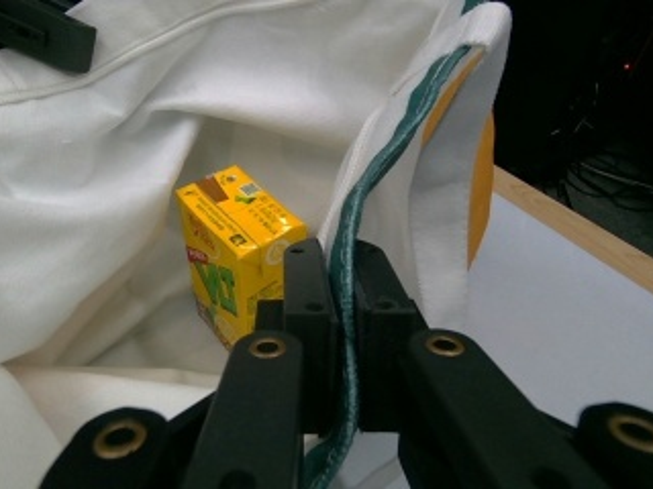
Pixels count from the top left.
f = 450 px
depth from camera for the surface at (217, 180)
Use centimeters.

23.6 centimeters

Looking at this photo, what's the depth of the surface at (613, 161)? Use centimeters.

180.6 centimeters

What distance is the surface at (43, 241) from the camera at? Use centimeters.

20.7 centimeters

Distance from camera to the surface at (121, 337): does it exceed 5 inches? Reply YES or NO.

YES

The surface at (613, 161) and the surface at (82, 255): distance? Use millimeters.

2042 millimeters

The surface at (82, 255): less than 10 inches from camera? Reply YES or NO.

YES

